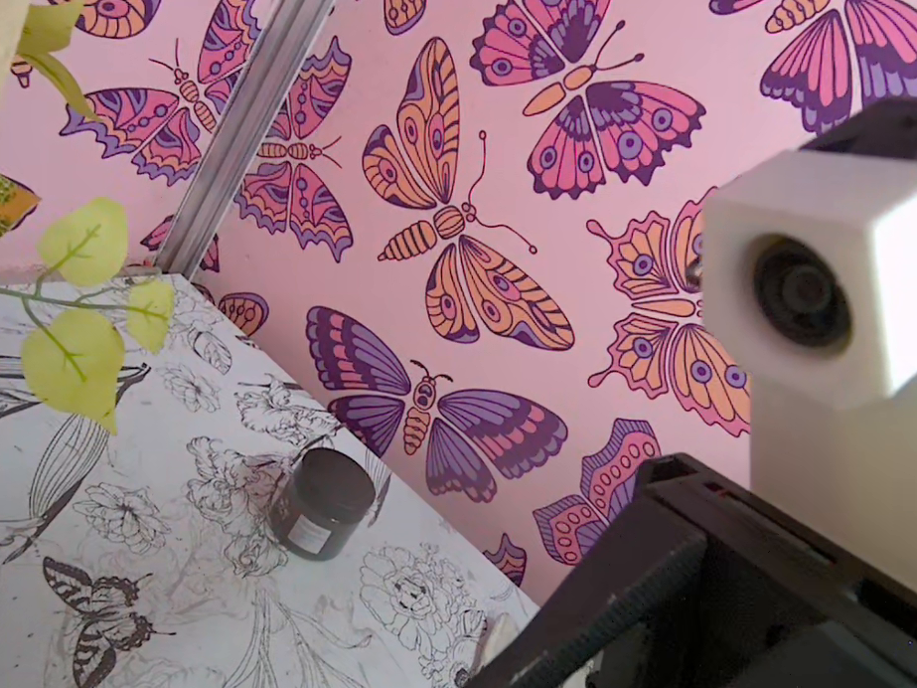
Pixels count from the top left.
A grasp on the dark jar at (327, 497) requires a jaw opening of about 6.4cm.
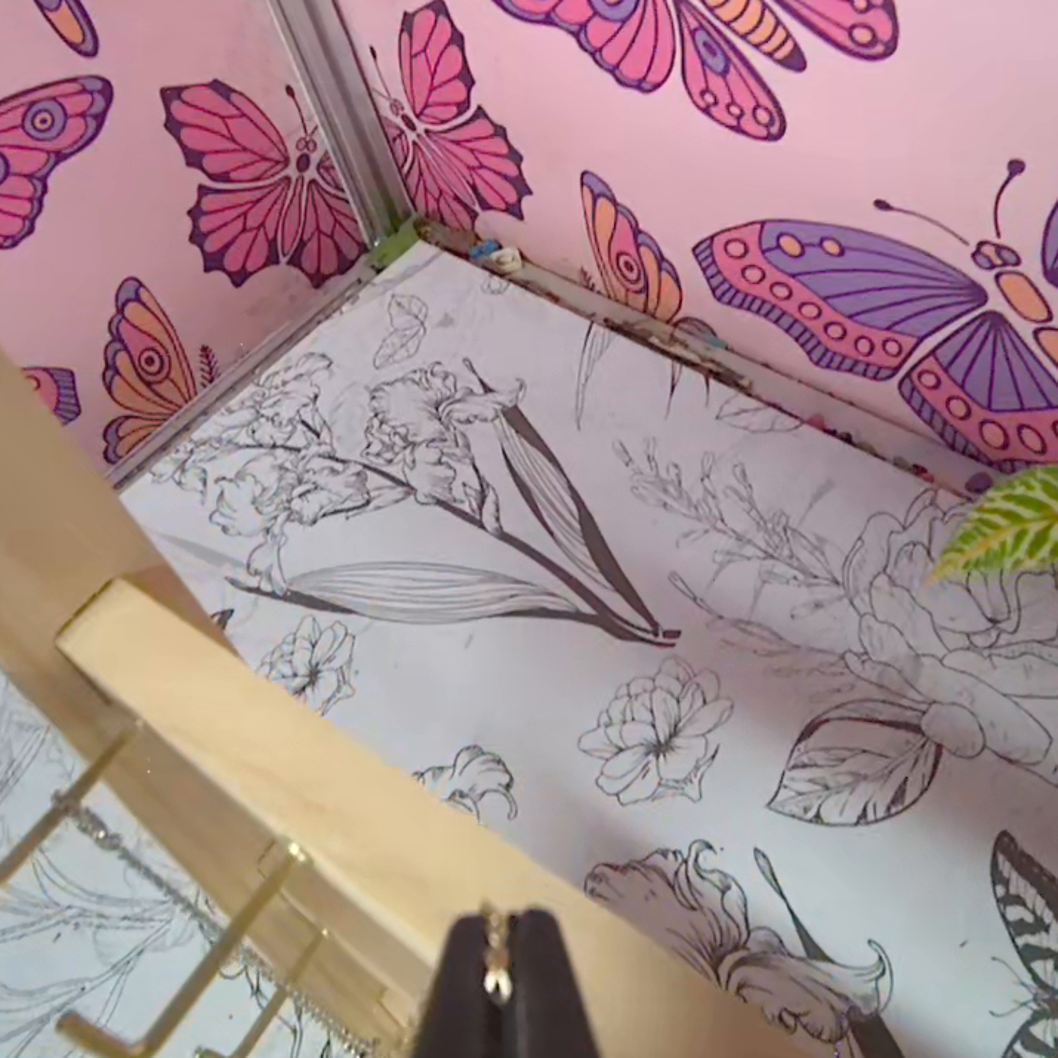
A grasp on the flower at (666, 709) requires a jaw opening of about 4.8cm.
